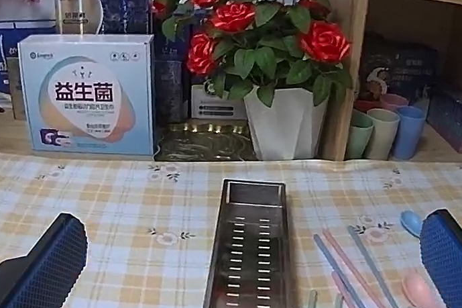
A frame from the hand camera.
1. How wide must the gripper open to fit around the white flower pot @ (284, 129) (inches)? A rough figure will do. Tell me briefly.
Somewhere near 5 in.
2. As seen in the photo, which lies farther from the camera: the slotted steel utensil tray or the white flower pot @ (284, 129)? Tell me briefly.
I think the white flower pot.
